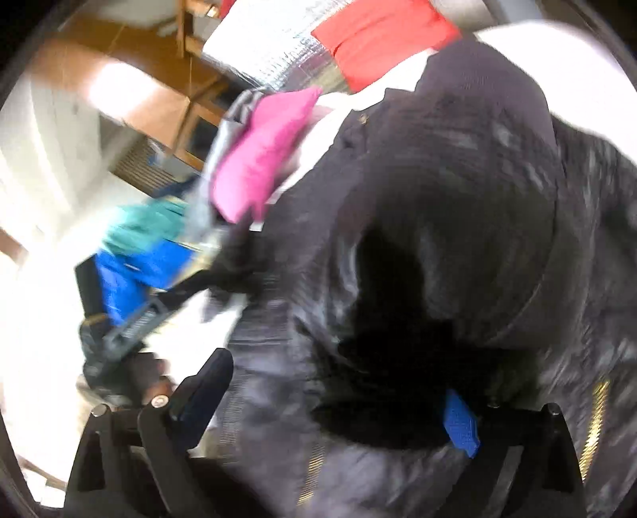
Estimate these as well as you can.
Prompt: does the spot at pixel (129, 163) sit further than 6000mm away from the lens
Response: No.

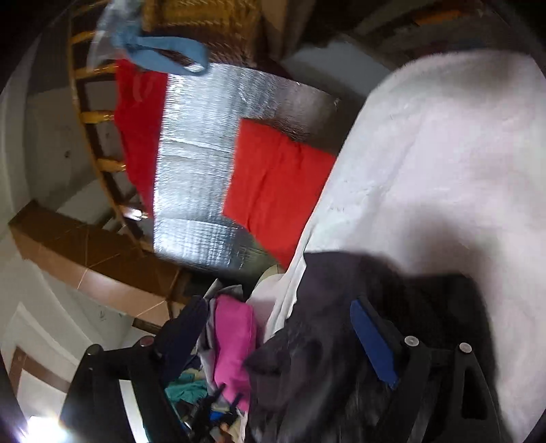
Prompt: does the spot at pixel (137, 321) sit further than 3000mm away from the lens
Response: Yes.

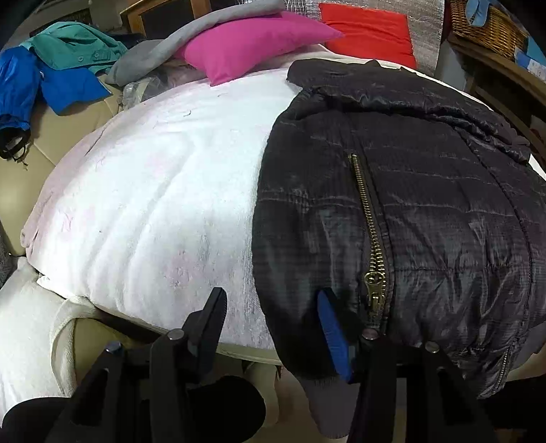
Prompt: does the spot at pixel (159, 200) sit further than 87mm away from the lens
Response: Yes.

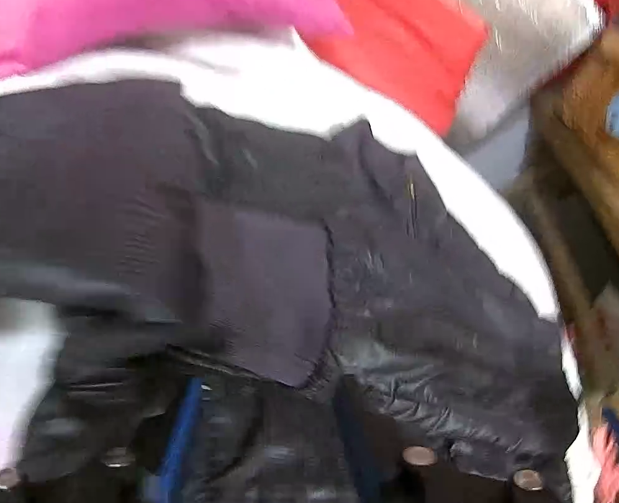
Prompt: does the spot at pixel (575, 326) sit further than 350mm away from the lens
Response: Yes.

